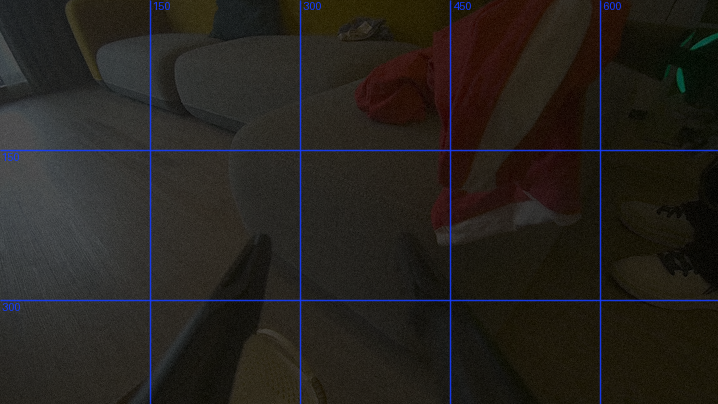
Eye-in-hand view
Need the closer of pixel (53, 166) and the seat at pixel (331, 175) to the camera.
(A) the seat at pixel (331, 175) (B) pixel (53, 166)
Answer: A
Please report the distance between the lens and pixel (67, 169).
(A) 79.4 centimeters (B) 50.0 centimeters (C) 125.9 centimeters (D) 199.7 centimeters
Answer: C
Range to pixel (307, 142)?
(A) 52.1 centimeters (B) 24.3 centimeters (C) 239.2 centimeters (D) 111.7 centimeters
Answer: A
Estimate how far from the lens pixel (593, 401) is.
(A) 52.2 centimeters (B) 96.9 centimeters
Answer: A
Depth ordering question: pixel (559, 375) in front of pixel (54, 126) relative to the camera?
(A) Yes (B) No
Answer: A
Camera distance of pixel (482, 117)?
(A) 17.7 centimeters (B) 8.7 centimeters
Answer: A
